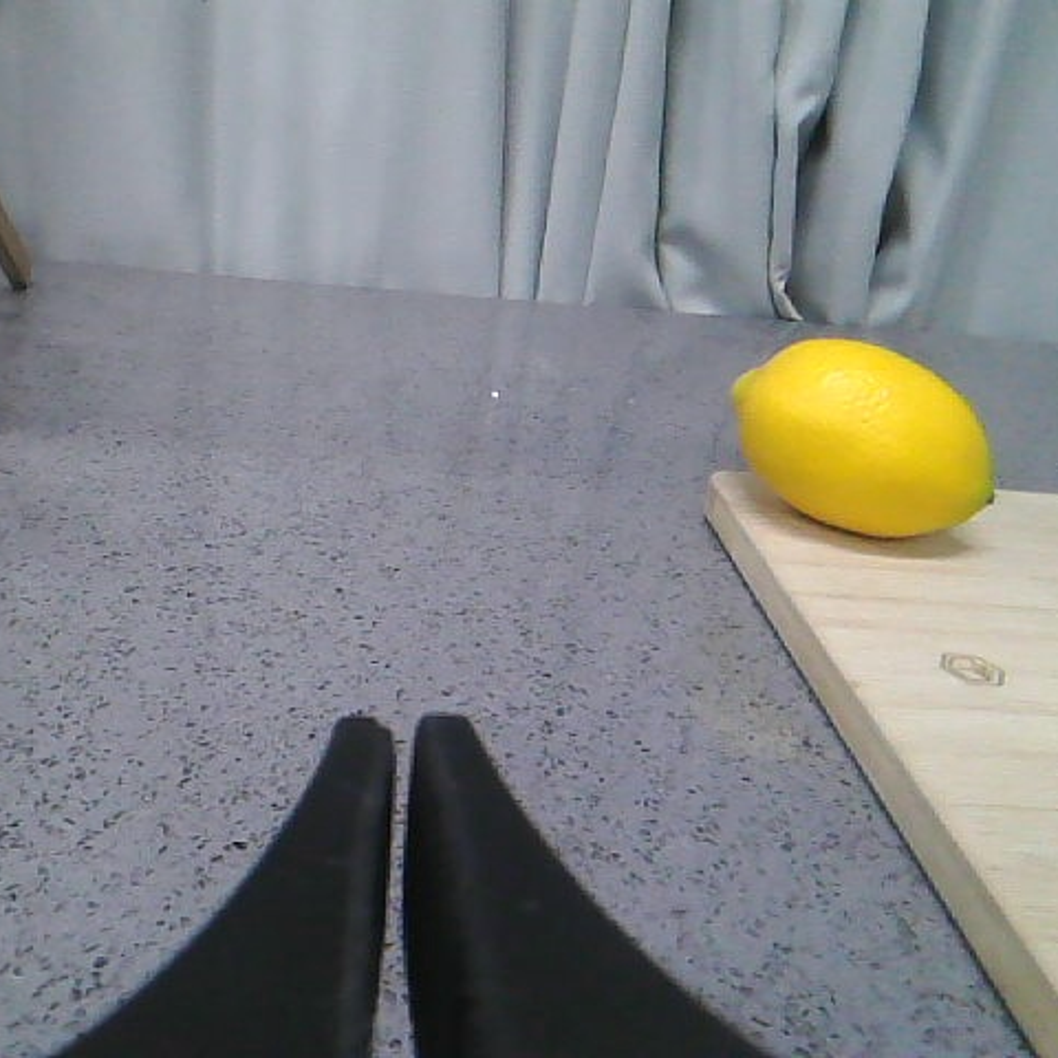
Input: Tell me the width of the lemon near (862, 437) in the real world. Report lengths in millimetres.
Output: 63
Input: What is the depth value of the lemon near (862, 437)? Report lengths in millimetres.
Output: 363
